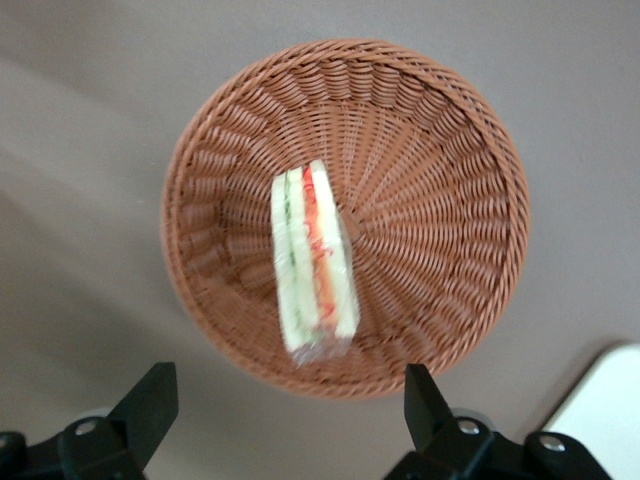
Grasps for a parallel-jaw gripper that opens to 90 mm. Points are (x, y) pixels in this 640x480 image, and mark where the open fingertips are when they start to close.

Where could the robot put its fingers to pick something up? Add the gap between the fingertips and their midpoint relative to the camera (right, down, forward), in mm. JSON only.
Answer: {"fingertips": [[258, 302], [371, 262]], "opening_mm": 88, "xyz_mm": [-6, 27, 278]}

